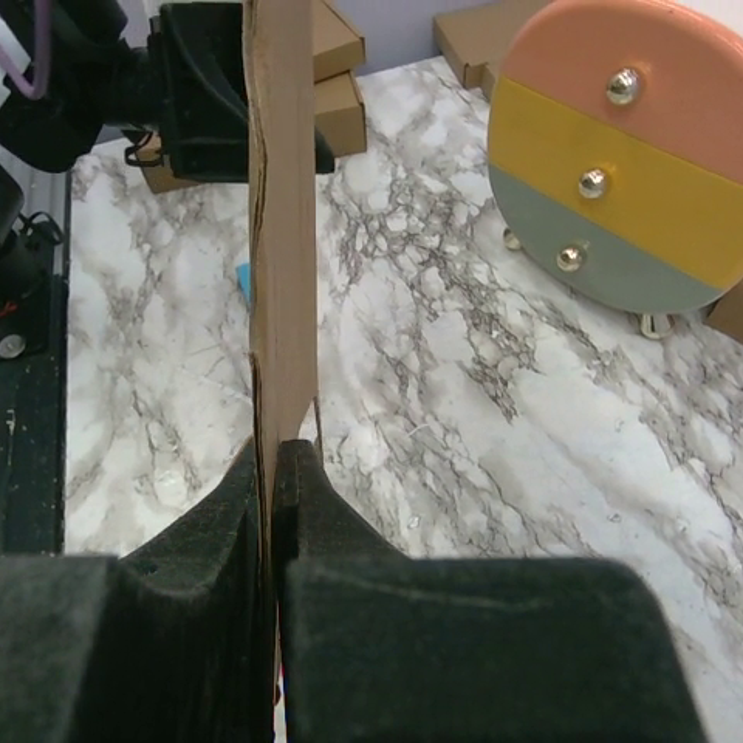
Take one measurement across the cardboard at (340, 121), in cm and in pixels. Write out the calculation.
Physical span ≈ 8.8 cm
Opposite edges: (337, 77), (343, 155)
Span in the image = √((343 − 337)² + (155 − 77)²) = 78 px
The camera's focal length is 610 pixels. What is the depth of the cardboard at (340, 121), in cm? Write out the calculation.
Distance from the camera = focal length × physical span ÷ span in the image = 610 × 8.8 ÷ 78 = 68.8 cm
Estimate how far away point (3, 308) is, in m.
0.641
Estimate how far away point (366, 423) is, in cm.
51.4
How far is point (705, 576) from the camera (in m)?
0.410
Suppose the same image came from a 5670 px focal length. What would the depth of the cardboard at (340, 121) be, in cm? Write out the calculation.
Distance from the camera = focal length × physical span ÷ span in the image = 5670 × 8.8 ÷ 78 = 639.7 cm
